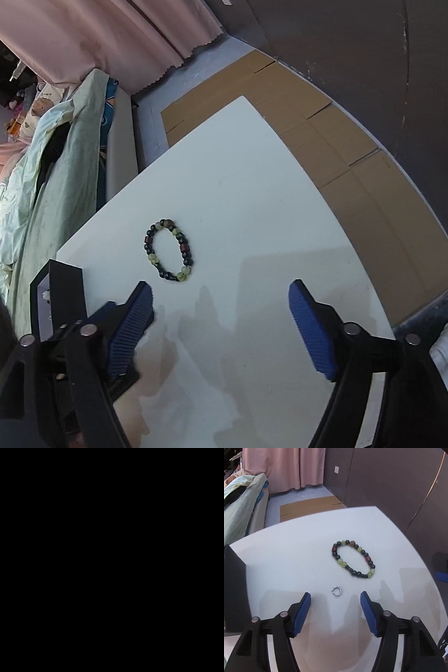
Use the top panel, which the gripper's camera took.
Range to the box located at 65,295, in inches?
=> about 10.1in
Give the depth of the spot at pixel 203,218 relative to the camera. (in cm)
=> about 22.6cm
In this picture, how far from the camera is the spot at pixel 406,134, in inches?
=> about 16.6in
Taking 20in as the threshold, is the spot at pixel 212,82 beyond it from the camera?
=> yes
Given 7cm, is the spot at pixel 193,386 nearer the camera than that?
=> no
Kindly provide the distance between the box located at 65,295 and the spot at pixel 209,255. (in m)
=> about 0.224m
